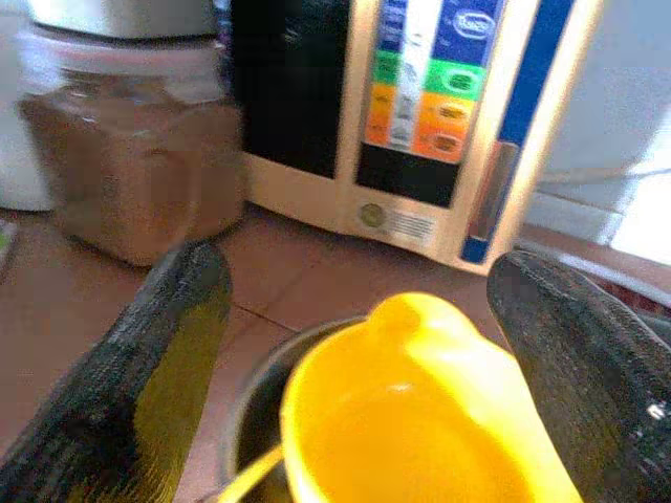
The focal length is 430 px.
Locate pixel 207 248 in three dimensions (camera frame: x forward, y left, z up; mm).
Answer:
(92, 28, 0)

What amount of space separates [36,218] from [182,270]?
1.071 ft

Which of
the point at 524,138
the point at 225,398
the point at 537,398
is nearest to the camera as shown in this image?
the point at 537,398

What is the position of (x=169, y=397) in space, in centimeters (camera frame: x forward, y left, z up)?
(6.7, 2.7, -2.3)

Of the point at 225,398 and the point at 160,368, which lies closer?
the point at 160,368

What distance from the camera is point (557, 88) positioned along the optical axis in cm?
23.4

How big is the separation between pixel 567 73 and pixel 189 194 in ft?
0.78

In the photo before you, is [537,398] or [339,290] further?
[339,290]

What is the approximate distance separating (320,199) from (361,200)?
0.03 m

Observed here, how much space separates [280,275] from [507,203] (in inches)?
6.44

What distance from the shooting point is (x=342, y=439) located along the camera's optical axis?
187 millimetres

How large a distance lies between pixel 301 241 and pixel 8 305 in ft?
0.65

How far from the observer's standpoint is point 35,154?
275 millimetres

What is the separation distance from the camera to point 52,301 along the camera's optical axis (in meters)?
0.26

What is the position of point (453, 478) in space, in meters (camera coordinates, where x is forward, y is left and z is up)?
(0.179, -0.049, -0.097)

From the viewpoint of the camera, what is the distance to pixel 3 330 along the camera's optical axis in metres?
0.24

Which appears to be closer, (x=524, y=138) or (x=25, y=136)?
(x=524, y=138)

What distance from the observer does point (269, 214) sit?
372 mm

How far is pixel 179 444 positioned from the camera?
7.2 cm

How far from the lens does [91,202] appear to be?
0.27m

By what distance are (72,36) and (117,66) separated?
0.121 ft

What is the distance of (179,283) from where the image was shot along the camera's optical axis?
77 millimetres

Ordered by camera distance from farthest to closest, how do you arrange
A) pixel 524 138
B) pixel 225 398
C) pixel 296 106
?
pixel 296 106
pixel 524 138
pixel 225 398
